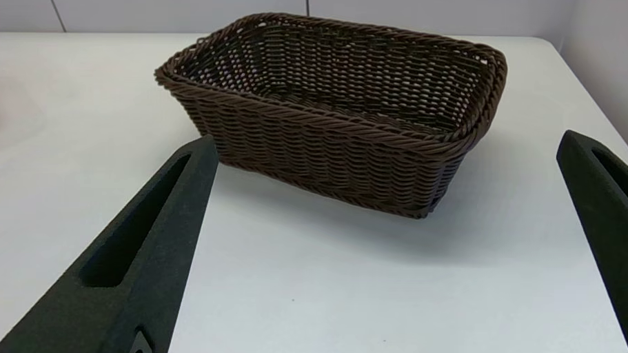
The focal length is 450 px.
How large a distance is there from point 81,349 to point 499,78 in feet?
1.22

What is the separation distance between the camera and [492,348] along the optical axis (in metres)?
0.28

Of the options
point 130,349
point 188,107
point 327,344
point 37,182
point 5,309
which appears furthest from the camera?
point 37,182

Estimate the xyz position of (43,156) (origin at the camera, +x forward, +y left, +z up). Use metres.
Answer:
(0.478, 0.277, 0.021)

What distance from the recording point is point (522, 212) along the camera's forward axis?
1.219ft

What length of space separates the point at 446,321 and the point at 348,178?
135mm

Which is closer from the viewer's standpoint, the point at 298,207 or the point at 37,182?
the point at 298,207

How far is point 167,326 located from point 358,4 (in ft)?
2.06

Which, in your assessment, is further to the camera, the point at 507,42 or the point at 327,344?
the point at 507,42

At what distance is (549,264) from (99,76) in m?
0.58

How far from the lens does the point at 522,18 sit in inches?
24.38

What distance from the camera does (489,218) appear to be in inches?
14.47

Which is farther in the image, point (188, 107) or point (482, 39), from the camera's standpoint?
point (482, 39)

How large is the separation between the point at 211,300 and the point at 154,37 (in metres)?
0.51

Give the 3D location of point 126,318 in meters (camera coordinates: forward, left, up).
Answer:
(0.074, 0.030, -0.023)

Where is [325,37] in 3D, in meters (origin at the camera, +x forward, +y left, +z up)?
(0.487, -0.013, 0.153)

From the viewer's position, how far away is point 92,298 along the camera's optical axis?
75 millimetres

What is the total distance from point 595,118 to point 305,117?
346 mm

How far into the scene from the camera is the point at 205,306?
0.33 meters

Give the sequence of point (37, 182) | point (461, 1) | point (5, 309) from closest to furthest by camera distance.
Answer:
point (5, 309), point (37, 182), point (461, 1)

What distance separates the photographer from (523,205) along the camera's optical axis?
37.7 centimetres

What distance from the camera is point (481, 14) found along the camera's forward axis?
2.050 ft

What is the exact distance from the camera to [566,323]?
11.44 inches
